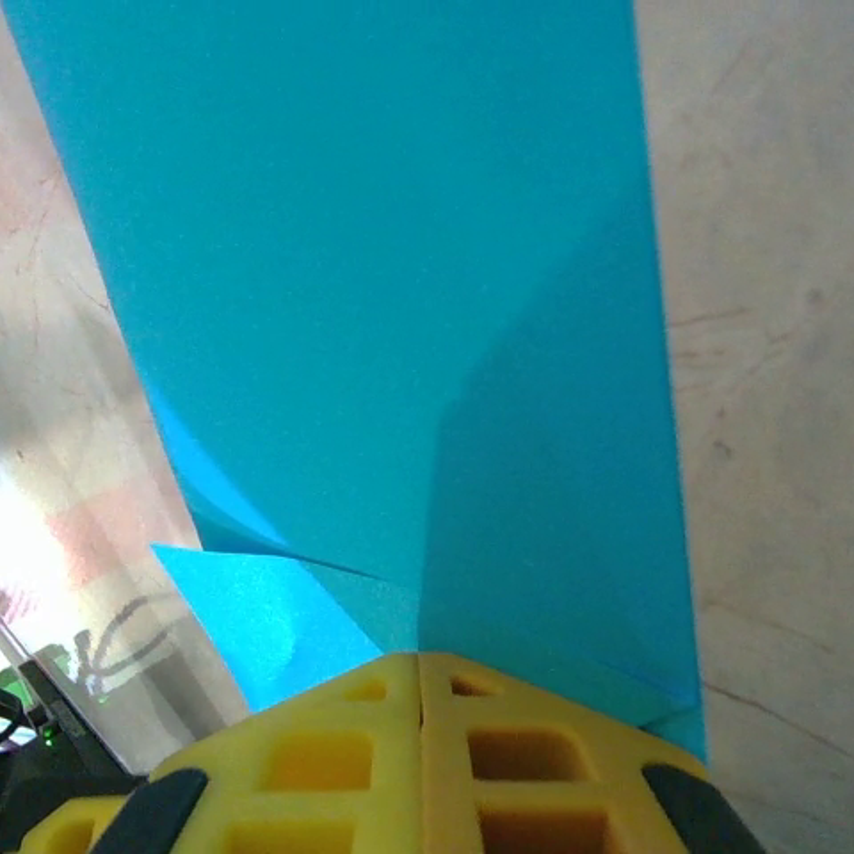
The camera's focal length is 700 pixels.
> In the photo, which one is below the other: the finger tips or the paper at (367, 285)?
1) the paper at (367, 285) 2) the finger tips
2)
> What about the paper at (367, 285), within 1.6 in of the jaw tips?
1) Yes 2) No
2)
